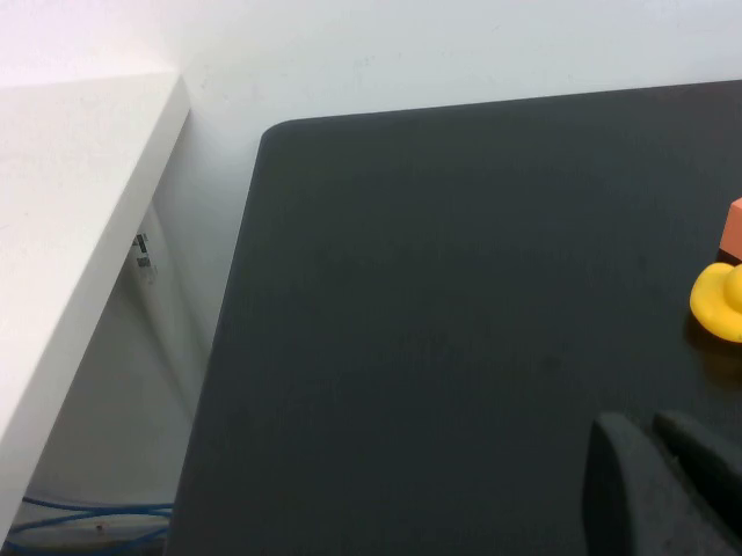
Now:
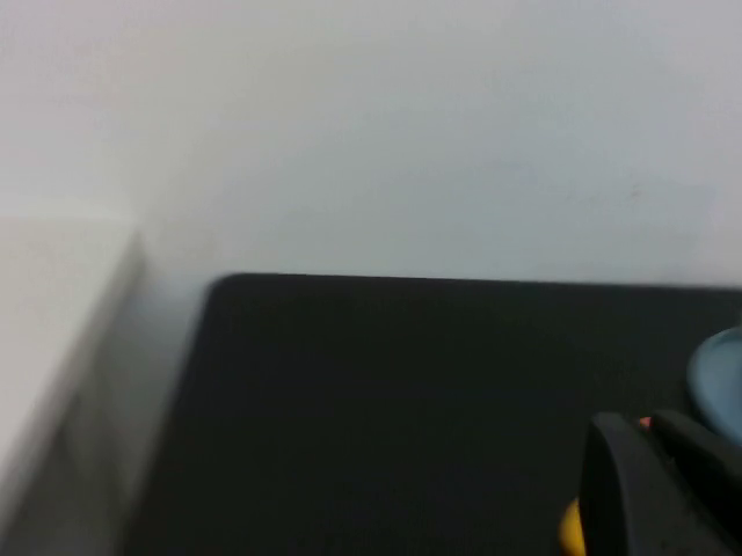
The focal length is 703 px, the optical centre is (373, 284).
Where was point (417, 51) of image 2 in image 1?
out of view
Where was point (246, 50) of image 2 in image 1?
out of view
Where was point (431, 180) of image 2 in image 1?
out of view
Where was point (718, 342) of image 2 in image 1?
out of view
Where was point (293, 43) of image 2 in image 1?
out of view
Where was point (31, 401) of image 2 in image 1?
[92, 229]
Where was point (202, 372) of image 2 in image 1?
[264, 203]
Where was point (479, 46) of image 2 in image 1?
out of view
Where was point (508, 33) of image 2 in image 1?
out of view
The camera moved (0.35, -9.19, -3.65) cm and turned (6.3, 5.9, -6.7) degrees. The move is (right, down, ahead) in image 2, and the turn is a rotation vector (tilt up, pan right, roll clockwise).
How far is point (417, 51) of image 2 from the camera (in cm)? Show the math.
In image 1: out of view, so can't triangulate
Depth ~ 60.2 cm
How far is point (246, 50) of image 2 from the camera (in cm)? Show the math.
In image 1: out of view, so can't triangulate
Depth ~ 60.6 cm
